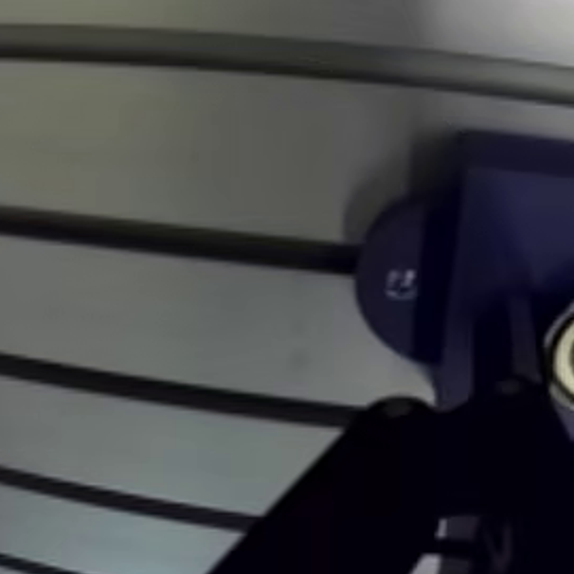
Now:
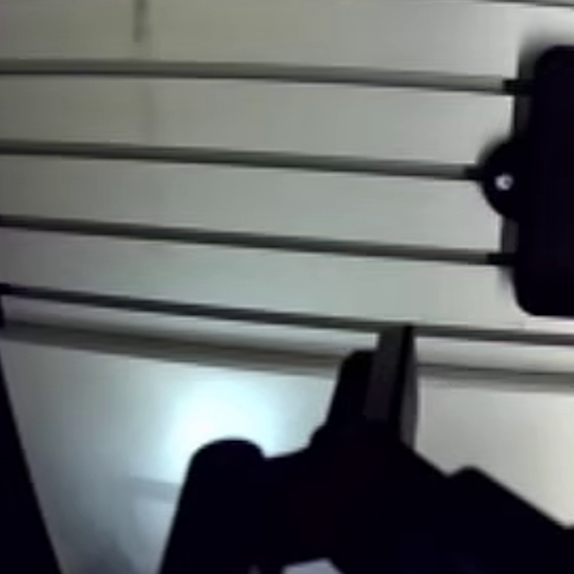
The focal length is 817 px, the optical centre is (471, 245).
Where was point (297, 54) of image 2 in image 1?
[90, 472]
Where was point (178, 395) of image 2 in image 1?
out of view
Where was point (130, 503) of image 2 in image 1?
out of view
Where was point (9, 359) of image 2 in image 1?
out of view
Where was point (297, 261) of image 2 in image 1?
out of view
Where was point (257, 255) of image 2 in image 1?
out of view
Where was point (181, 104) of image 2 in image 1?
out of view
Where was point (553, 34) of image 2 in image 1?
hidden
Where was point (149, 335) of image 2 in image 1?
out of view
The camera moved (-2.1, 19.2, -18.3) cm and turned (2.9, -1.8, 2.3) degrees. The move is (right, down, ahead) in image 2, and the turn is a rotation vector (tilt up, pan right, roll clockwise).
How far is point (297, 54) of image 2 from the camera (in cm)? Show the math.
In image 1: (90, 472)
Lens distortion: too large to triangulate
Depth by eye ≈ 41.7 cm
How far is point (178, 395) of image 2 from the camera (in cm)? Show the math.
In image 1: out of view, so can't triangulate
Depth by eye ≈ 49.1 cm
